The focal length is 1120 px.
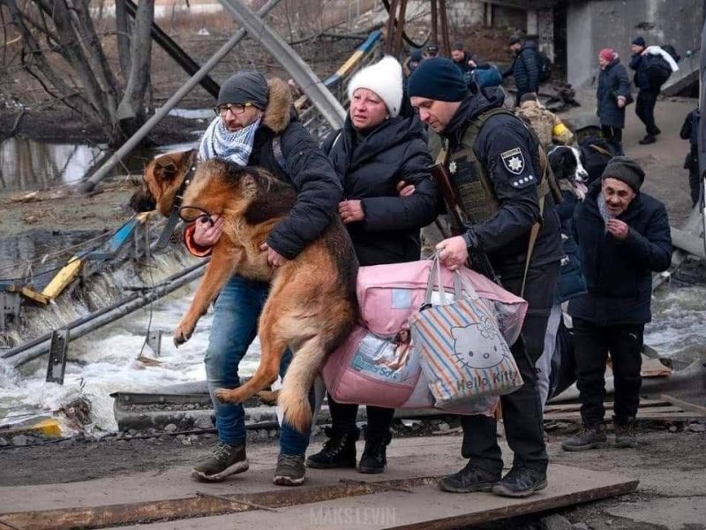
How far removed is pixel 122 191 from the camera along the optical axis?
56.3ft

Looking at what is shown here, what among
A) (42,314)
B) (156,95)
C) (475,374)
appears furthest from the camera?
(156,95)

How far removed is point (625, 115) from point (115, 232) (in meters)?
10.9

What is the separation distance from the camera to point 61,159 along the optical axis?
21.8m

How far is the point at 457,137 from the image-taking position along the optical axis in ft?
14.7

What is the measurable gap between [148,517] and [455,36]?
77.8ft

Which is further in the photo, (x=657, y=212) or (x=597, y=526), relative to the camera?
(x=657, y=212)

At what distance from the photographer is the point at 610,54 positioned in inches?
701

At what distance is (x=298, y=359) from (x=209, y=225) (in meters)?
0.67

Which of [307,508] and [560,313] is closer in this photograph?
[307,508]

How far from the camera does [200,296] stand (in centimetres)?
456

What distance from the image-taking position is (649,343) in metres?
10.6

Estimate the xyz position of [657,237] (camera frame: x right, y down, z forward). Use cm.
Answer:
(171, -16, 634)

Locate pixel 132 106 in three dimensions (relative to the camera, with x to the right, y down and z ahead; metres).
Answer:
(-4.21, -3.03, 21.48)

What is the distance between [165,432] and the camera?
7.03m

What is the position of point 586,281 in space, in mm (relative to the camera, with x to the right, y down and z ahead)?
(1345, 94, 6480)

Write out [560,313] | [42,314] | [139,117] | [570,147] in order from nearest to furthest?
1. [560,313]
2. [570,147]
3. [42,314]
4. [139,117]

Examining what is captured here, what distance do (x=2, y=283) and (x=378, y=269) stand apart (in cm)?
652

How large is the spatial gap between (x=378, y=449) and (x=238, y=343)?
0.90 m

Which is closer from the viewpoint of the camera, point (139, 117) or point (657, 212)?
point (657, 212)

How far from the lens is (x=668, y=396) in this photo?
7848mm

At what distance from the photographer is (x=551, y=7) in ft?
82.8

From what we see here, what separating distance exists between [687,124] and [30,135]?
15687mm
